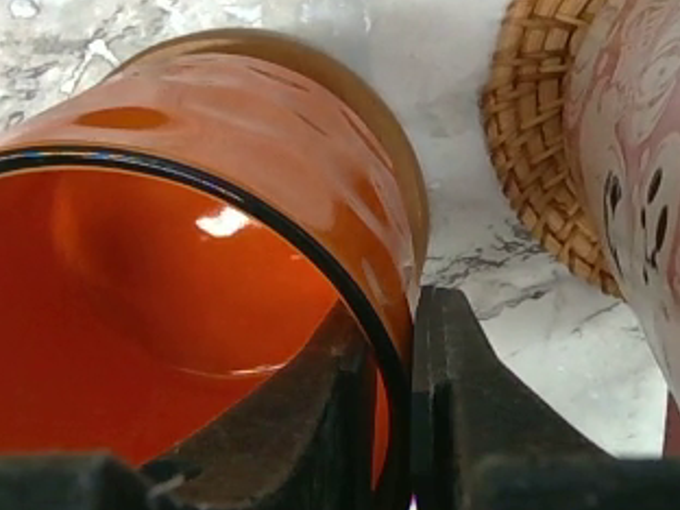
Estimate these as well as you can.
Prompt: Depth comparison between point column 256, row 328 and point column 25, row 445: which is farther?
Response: point column 256, row 328

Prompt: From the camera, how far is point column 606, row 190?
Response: 12.8 cm

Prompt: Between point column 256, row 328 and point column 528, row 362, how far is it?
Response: 7.0 cm

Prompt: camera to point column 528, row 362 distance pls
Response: 21.8 cm

